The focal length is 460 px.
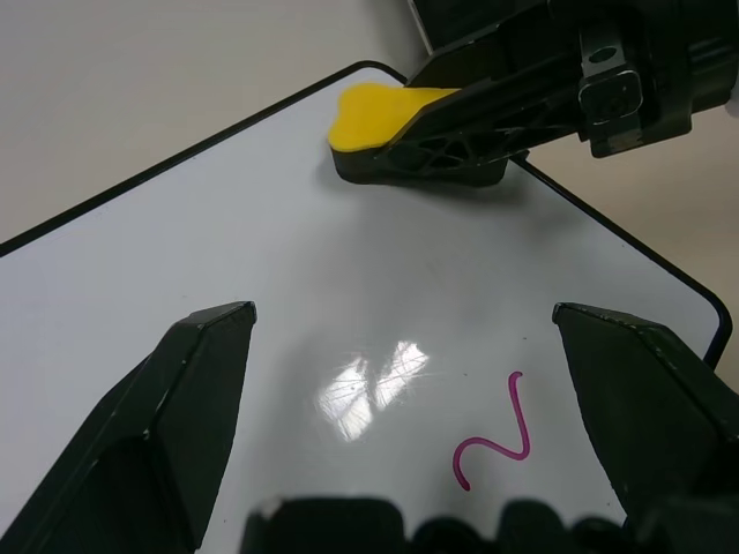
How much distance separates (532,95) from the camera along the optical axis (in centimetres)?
12.8

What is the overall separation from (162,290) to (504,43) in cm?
14.6

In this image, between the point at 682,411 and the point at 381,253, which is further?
the point at 381,253

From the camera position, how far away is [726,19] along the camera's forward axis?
4.18 inches

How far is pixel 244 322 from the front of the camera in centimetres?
9.8

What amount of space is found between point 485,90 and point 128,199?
13.2cm

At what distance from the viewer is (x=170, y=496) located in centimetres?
6.4

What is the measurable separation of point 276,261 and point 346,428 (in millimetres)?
64

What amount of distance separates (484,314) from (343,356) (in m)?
0.053

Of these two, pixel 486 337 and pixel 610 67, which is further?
pixel 486 337

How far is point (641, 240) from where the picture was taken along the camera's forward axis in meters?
0.193

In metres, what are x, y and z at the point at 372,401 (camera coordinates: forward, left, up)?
(0.141, -0.001, -0.038)

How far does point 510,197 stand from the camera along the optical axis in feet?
0.625

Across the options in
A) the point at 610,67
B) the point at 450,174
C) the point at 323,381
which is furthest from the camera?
the point at 450,174

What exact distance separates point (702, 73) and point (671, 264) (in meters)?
0.092

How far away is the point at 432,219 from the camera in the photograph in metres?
0.181

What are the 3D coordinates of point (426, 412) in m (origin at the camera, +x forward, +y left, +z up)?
(0.140, -0.018, -0.041)

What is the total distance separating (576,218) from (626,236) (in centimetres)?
2.1

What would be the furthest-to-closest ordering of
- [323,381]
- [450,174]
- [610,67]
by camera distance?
1. [450,174]
2. [323,381]
3. [610,67]

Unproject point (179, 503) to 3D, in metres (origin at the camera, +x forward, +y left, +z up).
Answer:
(0.066, 0.028, -0.033)

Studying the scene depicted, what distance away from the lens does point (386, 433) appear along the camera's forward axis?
13.6cm

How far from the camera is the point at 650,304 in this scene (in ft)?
0.560

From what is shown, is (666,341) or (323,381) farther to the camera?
(323,381)
